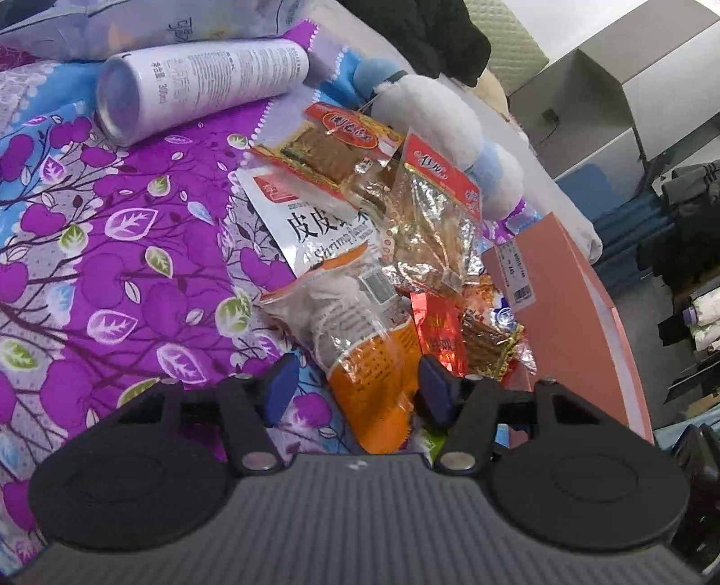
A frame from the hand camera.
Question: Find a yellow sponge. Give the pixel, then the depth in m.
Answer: No yellow sponge in this image.

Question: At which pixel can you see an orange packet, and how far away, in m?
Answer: (374,360), 0.18 meters

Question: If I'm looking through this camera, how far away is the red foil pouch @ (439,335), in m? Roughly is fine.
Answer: 0.24 meters.

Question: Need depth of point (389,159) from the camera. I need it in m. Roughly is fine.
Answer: 0.30 meters.

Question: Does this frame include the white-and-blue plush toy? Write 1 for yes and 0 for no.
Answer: 1

